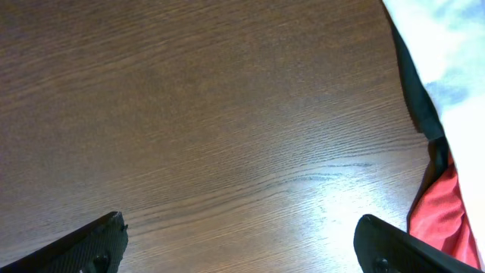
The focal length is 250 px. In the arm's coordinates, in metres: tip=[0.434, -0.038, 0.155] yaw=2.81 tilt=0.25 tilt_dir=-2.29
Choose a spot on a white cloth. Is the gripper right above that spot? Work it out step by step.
White cloth: pixel (440, 25)
Spot straight below the gripper: (226, 137)
Error right in the image ~ 0.196 m
Error up in the image ~ 0.109 m
Image right, in the arm's axes = (cos(yaw), sin(yaw)) = (cos(2.81), sin(2.81)) = (-0.946, 0.326)
Image up, in the arm's axes = (-sin(yaw), cos(yaw)) = (-0.326, -0.946)
Move = error right * image right + error up * image up = 0.196 * (-0.946, 0.326) + 0.109 * (-0.326, -0.946) = (-0.221, -0.039) m
Goal = tip + move = (0.434, -0.038) + (-0.221, -0.039) = (0.213, -0.077) m
Length of the move = sqrt((-0.221)**2 + (-0.039)**2) = 0.224 m
Lined up (within 0.02 m)? 0.224 >= 0.02, so no
